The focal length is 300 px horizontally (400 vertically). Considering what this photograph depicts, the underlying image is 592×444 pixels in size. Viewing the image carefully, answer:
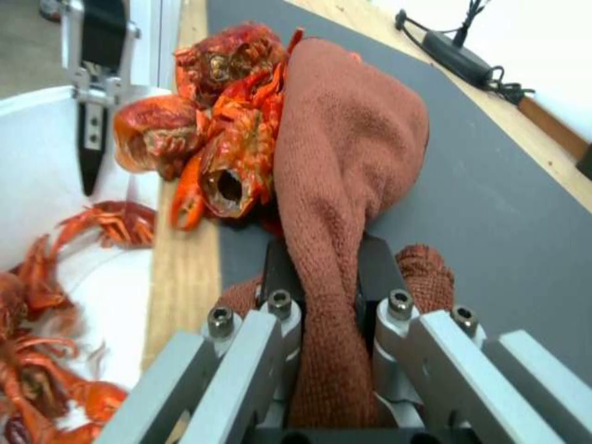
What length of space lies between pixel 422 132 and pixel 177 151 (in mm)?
133

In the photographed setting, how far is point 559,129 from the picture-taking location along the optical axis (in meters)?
0.537

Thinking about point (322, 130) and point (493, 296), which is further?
point (493, 296)

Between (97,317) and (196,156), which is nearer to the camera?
(196,156)

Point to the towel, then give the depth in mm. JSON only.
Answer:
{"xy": [345, 155], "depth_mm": 134}

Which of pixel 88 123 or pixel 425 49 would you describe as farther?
pixel 425 49

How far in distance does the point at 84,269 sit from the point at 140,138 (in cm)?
18.3

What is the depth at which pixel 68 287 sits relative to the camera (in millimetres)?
252

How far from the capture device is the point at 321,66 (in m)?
0.154

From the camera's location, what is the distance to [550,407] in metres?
0.063

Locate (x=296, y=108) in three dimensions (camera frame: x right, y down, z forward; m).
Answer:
(0.002, -0.037, 0.132)

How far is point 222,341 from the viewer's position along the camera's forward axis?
85mm

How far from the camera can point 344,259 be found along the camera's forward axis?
0.346ft

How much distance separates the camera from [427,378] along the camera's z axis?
77mm

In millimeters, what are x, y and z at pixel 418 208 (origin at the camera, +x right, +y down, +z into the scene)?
(92, -8, 221)

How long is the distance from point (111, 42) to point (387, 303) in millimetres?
244

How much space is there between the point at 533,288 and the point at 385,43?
41.4 cm

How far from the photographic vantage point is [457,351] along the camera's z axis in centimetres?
6.8
